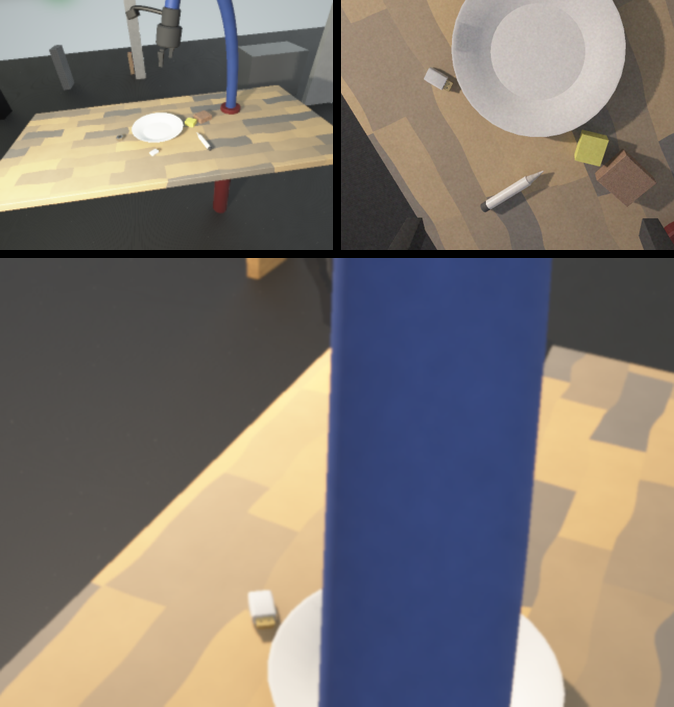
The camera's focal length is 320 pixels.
Query: Which is nearer to the camera, would you say: the spot at (584,154) or the spot at (431,184)?
Result: The spot at (584,154).
Query: the depth at the plug at (438,79) (millimeters)? A rough figure will do.
Result: ~438 millimeters.
Query: Please compute the straight-line distance between the plate at (538,47) and the block at (591,147). (in millimeters) A rough figure will do.
Result: ~148 millimeters.
Query: Could you estimate how far the marker at (509,192) is from the camera (millimeters)? A rough figure will do.
Result: ~471 millimeters.
Query: Can you tell how far the box at (625,178) is from the camera (millimeters)? A rough figure will do.
Result: ~429 millimeters.
Query: From the camera's point of view, is the spot at (383,219) or the plate at (538,47) farther away?
Result: The spot at (383,219).
